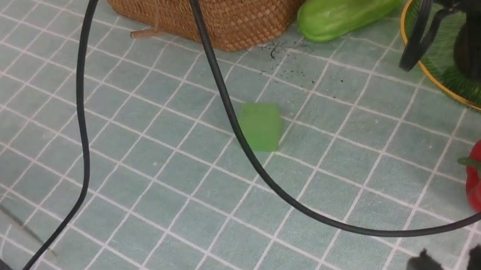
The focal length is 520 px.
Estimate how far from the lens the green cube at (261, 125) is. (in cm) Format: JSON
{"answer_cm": 48.5}
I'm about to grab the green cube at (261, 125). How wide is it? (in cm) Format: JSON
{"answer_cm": 4.5}
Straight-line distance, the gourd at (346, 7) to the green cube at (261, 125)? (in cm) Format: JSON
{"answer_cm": 15.9}
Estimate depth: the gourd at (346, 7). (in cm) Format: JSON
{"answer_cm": 53.0}
